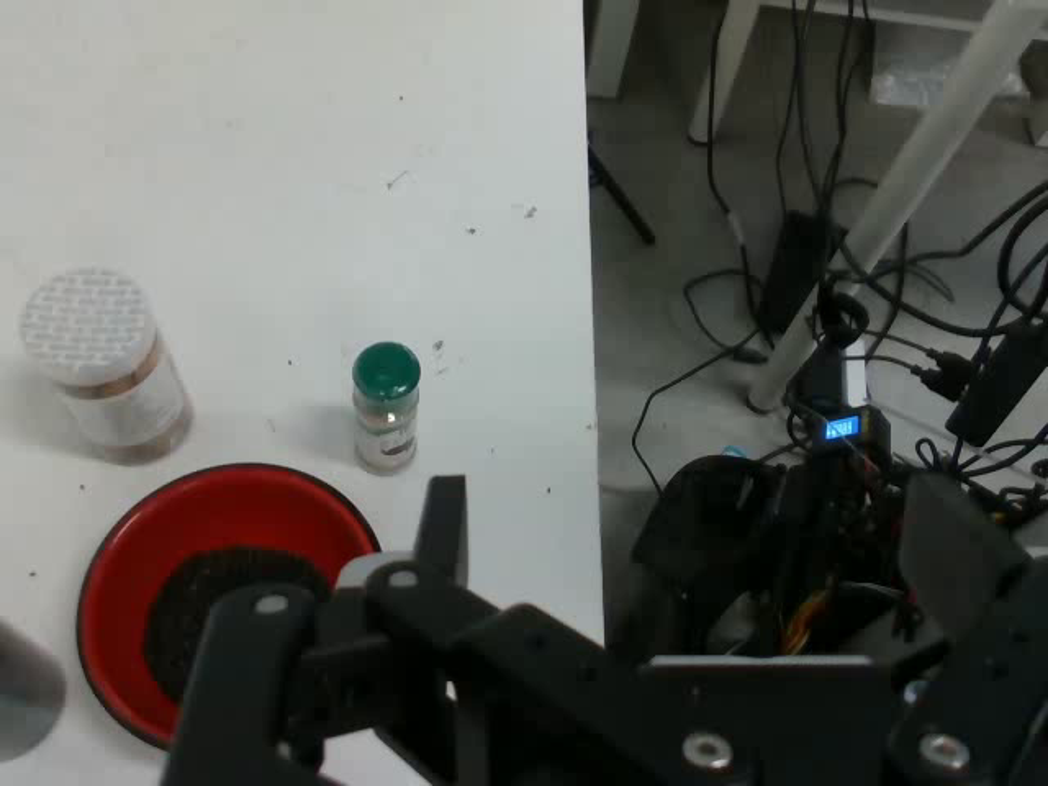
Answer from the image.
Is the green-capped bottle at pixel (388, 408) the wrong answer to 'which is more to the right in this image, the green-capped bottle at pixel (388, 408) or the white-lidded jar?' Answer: no
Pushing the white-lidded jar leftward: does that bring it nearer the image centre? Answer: no
